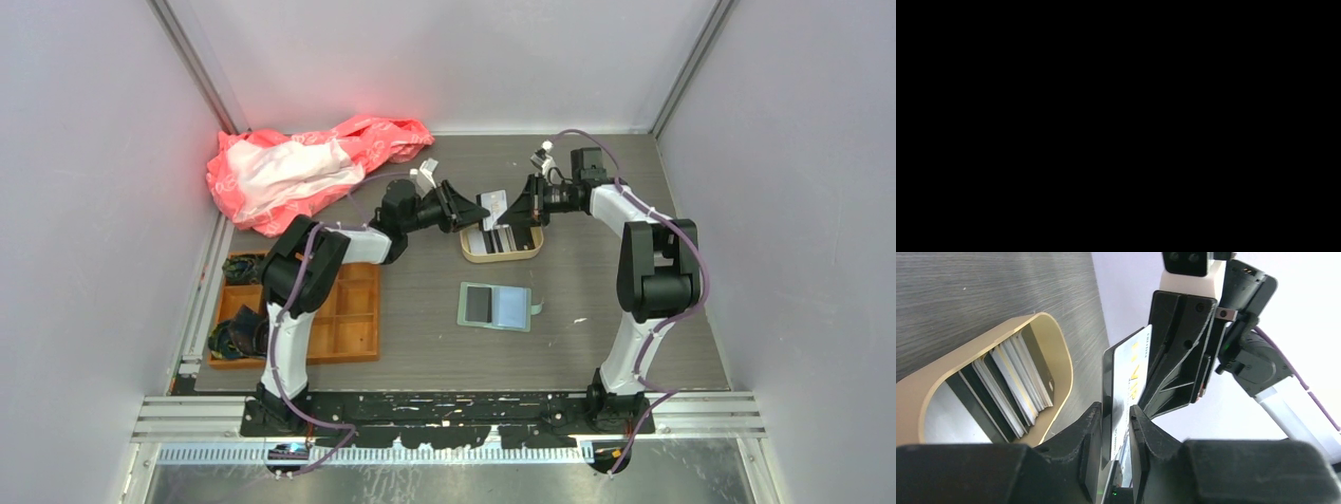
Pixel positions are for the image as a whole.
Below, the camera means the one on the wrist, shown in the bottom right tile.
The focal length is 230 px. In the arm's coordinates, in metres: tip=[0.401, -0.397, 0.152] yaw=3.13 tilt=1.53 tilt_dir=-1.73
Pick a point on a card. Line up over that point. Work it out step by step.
Card: pixel (1132, 368)
Where the gripper would land: (974, 422)
Gap right in the picture ~ -0.012 m (measured in the arm's xy plane; from this camera angle, the point appears right of the landing spot)
Gap up in the picture ~ 0.019 m
Picture right, in the arm's axes = (cos(yaw), sin(yaw)) = (cos(3.13), sin(3.13)) = (-1.000, 0.012)
Picture up, in the arm's axes = (-sin(yaw), cos(yaw)) = (-0.012, -1.000)
Move = gap right * picture right + gap up * picture up = -0.012 * (-1.000, 0.012) + 0.019 * (-0.012, -1.000) = (0.012, -0.019) m
Target = tip + move = (0.401, -0.397) + (0.012, -0.019) = (0.413, -0.416) m
Length of the move = sqrt(0.012**2 + (-0.019)**2) = 0.022 m
Lined up before moving (within 0.02 m)? 0.022 >= 0.02, so no
